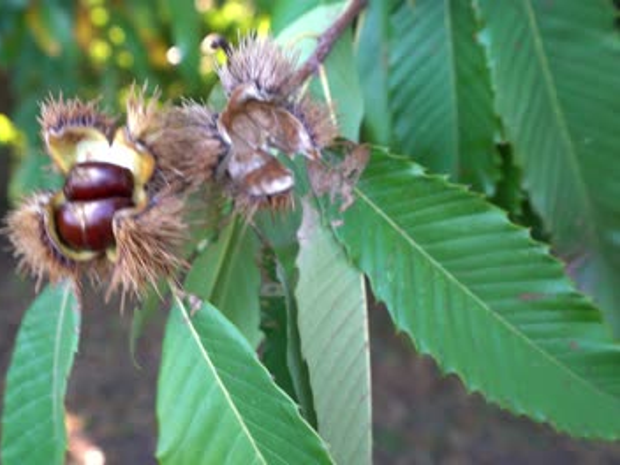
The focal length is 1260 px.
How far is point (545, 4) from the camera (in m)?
0.493
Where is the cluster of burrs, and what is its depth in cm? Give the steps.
Position in the image: (164, 169)
Endpoints: (16, 250), (305, 95)
Apparent size = sqrt((305 - 16)**2 + (250 - 95)**2) = 328 px
True size ~ 11.2 cm
Distance = focal length * true size / apparent size = 1260 * 11.2 / 328 = 43.0 cm
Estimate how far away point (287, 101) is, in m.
0.432
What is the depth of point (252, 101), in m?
0.423
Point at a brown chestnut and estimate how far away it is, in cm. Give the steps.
Position in the image: (88, 222)
Endpoints: (59, 233), (132, 203)
Apparent size = sqrt((132 - 59)**2 + (233 - 203)**2) = 79 px
True size ~ 2.7 cm
Distance = focal length * true size / apparent size = 1260 * 2.7 / 79 = 43.1 cm
